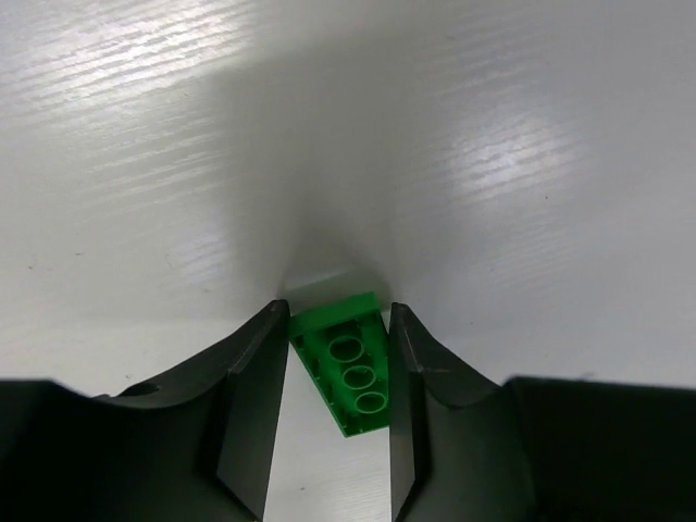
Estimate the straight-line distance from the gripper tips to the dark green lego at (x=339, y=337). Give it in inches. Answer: The distance from the fingertips to the dark green lego at (x=339, y=337) is 0.4in.
